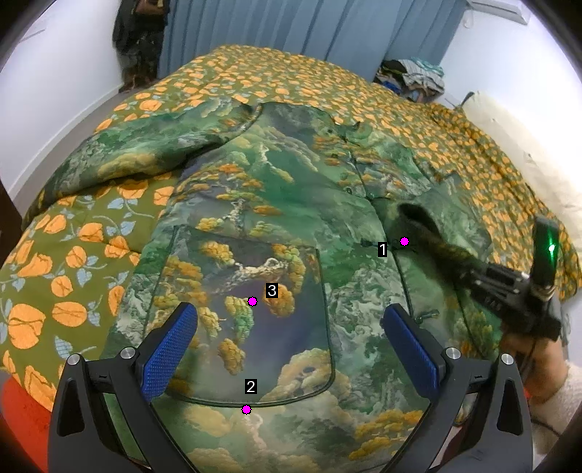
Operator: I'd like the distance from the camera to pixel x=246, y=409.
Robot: Around 0.115 m.
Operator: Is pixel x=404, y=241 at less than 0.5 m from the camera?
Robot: Yep
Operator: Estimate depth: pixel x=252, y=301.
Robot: Maybe 0.169 m.
